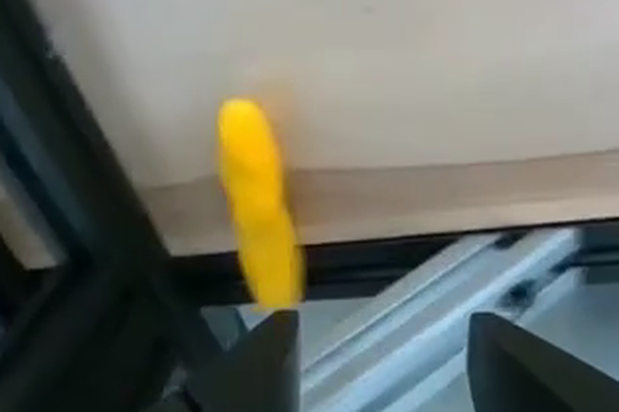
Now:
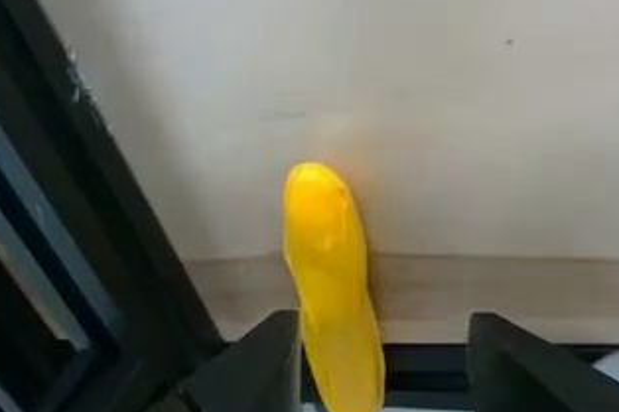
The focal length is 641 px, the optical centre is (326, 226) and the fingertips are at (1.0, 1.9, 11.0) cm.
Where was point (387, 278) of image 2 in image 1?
[301, 190]
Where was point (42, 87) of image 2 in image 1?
[25, 49]
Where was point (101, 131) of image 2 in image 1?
[69, 83]
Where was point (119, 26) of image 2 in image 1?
out of view
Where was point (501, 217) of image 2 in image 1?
[382, 136]
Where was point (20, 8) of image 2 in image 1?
out of view
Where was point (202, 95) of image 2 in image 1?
[151, 50]
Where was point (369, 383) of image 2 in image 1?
[292, 281]
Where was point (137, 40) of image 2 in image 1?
[99, 7]
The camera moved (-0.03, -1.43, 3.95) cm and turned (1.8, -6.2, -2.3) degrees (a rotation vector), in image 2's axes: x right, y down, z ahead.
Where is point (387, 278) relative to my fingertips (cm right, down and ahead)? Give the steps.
In image 1: (301, 190)
Lens distortion: small
Corrected for the turn = (301, 190) rotated by (-1.8, 6.2, 2.3) degrees = (371, 211)
Parallax in y = 211 - 278 = -67 px
Pixels from centre = 211 - 226 = -15 px
Depth = (focal length * move down - pixels from centre * move ahead) / parallax = (641 * (-1.43) - (-15) * 3.95) / (-67) = (-916.63 - (-59.25)) / (-67) = -857.38 / (-67) = 12.8 cm
Right of the camera = (x - centre x) * depth / focal length = (387 - 326) * 12.8 / 641 = 1.2 cm
Down from the camera = (y - centre y) * depth / focal length = (278 - 226) * 12.8 / 641 = 1.0 cm
From the fingertips = (right, down, depth) - fingertips = (1.2, 1.0, 12.8) - (1.0, 1.9, 11.0) = (0.2, -0.9, 1.8) cm
Would the fingertips close on that exact spot? no
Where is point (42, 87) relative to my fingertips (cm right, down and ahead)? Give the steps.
In image 1: (25, 49)
Lens distortion: small
Corrected for the turn = (25, 49) rotated by (-1.8, 6.2, 2.3) degrees = (114, 68)
Parallax in x = 114 - 42 = 72 px
Pixels from centre = 114 - 326 = -212 px
Depth = (focal length * move right - pixels from centre * move ahead) / parallax = (641 * (-0.03) - (-212) * 3.95) / 72 = (-19.23 - (-837.4)) / 72 = 818.17 / 72 = 11.4 cm
Right of the camera = (x - centre x) * depth / focal length = (42 - 326) * 11.4 / 641 = -5.1 cm
Down from the camera = (y - centre y) * depth / focal length = (87 - 226) * 11.4 / 641 = -2.5 cm
From the fingertips = (right, down, depth) - fingertips = (-5.1, -2.5, 11.4) - (1.0, 1.9, 11.0) = (-6.1, -4.4, 0.4) cm
Would the fingertips close on that exact spot? no
